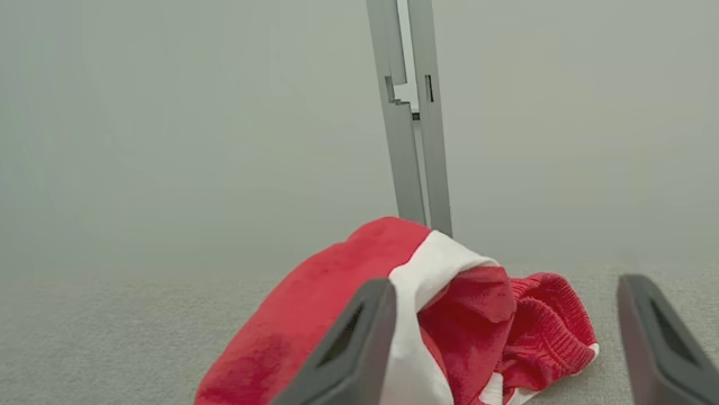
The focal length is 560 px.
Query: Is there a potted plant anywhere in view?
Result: No, there isn't one.
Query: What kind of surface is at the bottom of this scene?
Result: It is a plain grey surface with a speckled, carpet-like texture.
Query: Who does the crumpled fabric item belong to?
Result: I can't tell from the photo who owns it.
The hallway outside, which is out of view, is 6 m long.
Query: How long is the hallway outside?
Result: The hallway outside is 6 m long.
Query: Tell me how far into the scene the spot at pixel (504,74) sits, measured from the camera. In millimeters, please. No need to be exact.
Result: Roughly 705 millimetres from the viewpoint.
